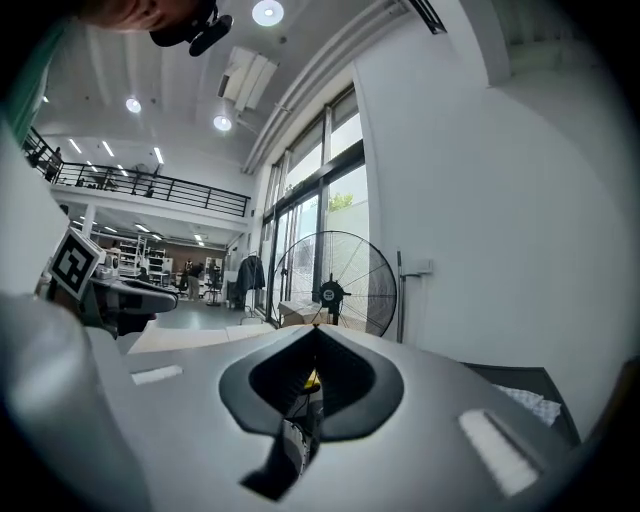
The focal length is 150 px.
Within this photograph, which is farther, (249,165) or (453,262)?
(249,165)

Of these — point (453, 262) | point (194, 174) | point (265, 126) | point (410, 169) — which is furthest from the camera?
point (194, 174)

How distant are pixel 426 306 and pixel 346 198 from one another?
1.447 metres

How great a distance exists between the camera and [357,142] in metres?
1.541

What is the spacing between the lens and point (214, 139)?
3.707 meters

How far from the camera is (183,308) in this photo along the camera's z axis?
283.1 centimetres

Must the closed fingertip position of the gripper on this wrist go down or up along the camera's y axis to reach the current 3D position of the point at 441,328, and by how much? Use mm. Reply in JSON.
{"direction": "down", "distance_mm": 369}

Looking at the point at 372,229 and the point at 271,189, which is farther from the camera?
the point at 271,189

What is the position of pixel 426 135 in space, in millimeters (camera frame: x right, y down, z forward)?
(762, -790, 748)

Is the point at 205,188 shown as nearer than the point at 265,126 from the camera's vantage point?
No

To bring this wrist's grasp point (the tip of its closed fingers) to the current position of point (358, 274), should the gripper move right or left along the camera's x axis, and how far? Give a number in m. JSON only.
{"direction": "right", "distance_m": 0.295}

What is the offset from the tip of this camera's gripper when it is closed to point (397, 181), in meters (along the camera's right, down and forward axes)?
(0.580, -0.535, 0.826)

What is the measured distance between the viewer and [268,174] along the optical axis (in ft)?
13.936

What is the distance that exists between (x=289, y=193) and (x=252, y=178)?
10.100 ft

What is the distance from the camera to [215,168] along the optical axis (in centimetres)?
406.1

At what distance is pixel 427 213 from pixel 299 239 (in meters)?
1.962

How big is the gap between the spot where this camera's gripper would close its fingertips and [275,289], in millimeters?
3080

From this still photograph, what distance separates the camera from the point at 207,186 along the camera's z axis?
12.910 feet

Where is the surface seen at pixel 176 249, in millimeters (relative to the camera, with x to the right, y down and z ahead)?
(-5656, -16, 4821)

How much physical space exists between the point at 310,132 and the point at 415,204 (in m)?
3.159

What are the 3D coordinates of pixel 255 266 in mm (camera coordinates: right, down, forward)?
(-1303, 357, 3107)

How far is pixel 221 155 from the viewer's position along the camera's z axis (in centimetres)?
395.5

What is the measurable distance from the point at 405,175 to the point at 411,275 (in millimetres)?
669

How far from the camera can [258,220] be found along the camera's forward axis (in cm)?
404.9

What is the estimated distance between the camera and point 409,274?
803 mm

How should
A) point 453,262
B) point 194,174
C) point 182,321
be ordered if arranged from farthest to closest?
point 194,174 → point 182,321 → point 453,262

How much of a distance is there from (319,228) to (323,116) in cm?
243.4
